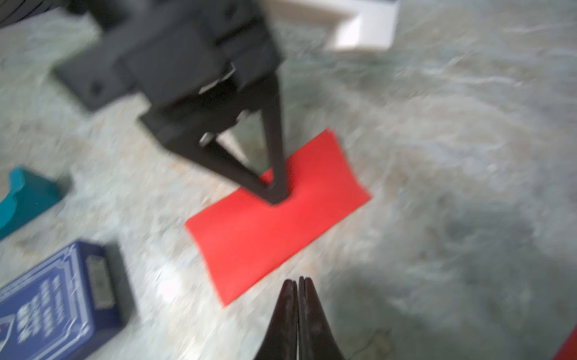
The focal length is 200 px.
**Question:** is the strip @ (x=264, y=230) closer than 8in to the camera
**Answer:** yes

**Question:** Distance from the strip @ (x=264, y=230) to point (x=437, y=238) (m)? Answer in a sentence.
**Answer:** Going straight from point (x=437, y=238) to the strip @ (x=264, y=230) covers 0.112m.

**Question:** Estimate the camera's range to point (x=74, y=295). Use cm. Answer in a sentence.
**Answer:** In camera coordinates, point (x=74, y=295) has a depth of 11.3cm.

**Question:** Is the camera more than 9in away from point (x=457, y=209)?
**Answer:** no

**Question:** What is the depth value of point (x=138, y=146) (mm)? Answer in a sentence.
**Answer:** The distance from the camera to point (x=138, y=146) is 186mm.

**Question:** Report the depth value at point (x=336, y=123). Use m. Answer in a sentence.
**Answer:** The distance from the camera to point (x=336, y=123) is 0.179m.

